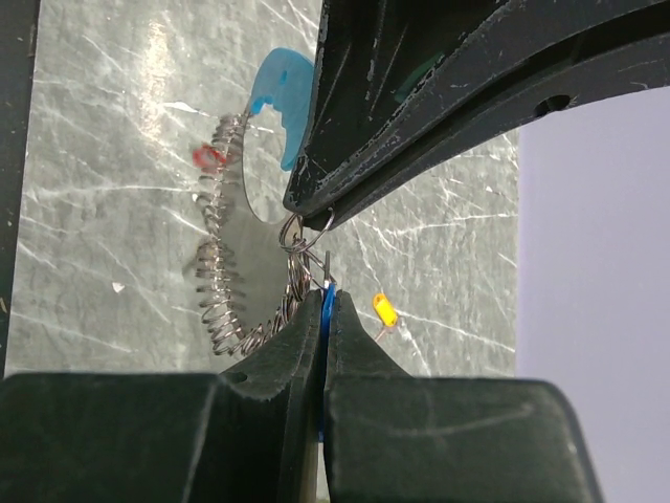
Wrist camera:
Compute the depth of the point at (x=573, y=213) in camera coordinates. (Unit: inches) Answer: 26.7in
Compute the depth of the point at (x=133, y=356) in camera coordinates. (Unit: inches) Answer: 14.4in
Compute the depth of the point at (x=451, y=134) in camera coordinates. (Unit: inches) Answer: 4.5in
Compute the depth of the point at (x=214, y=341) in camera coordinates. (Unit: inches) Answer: 16.0in
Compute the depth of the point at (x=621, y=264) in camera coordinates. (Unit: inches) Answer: 24.3in
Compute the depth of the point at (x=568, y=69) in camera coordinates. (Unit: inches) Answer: 3.8in
